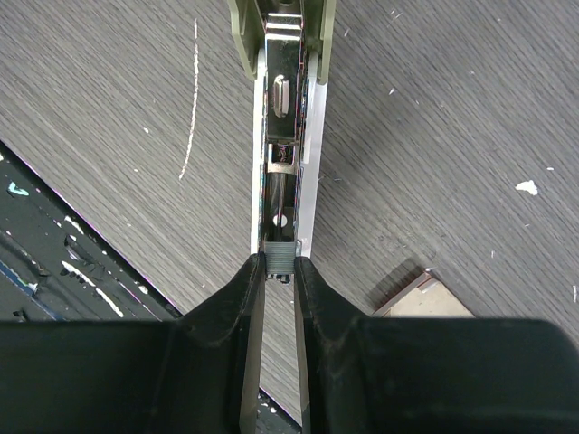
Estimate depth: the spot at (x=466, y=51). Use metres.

Looks like 0.162 metres.

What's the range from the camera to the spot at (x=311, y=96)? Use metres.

0.143 metres.

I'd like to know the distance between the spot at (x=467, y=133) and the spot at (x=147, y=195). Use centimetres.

roughly 17.1 centimetres

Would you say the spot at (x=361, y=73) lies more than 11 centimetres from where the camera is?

yes

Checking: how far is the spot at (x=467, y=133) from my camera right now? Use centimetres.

Depth: 17.1 centimetres.

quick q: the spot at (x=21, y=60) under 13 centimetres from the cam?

no

